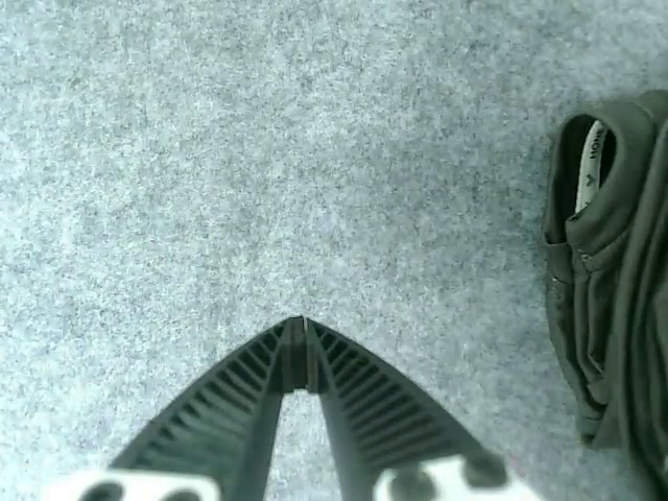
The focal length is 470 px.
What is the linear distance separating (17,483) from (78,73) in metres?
0.193

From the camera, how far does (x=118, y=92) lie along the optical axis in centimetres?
20.9

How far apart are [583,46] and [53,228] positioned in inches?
9.47

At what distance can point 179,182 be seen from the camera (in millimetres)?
208

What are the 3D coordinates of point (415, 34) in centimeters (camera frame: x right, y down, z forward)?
(3.5, -9.0, 19.8)

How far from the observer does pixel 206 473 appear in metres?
0.078

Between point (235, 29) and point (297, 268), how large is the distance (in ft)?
0.347

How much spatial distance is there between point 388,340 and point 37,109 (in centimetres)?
18.8

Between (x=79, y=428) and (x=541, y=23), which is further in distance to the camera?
(x=79, y=428)

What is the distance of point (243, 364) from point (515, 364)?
5.33 inches

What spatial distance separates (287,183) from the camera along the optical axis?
205 millimetres

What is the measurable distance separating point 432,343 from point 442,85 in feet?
0.359

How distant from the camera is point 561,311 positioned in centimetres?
19.5

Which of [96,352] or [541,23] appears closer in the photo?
[541,23]

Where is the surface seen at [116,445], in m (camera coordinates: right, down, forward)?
(-0.099, 0.089, 0.217)

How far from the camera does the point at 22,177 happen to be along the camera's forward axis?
214 mm

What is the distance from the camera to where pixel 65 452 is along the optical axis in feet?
0.717

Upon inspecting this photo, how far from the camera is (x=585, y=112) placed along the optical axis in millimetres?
174

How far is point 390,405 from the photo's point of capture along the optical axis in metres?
0.095

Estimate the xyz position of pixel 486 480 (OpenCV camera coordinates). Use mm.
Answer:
(24, 36, 74)
